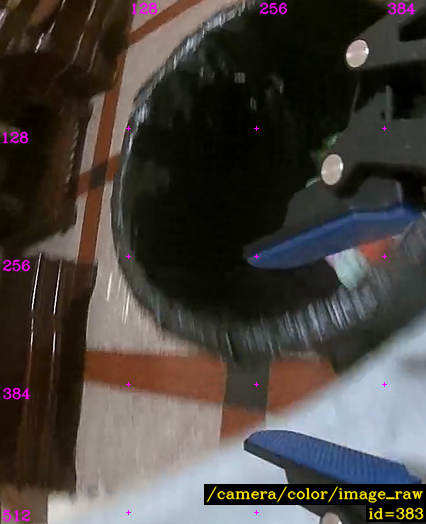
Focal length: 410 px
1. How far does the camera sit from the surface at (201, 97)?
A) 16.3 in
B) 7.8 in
A
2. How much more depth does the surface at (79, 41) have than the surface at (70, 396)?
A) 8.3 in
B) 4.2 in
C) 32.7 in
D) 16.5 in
A
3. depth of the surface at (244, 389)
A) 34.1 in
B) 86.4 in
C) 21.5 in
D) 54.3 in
A
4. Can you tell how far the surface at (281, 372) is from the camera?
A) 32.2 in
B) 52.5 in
A
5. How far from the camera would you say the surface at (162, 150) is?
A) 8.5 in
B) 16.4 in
B
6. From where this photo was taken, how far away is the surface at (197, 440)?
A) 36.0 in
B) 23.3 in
A
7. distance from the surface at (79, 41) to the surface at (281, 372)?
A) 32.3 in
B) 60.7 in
B
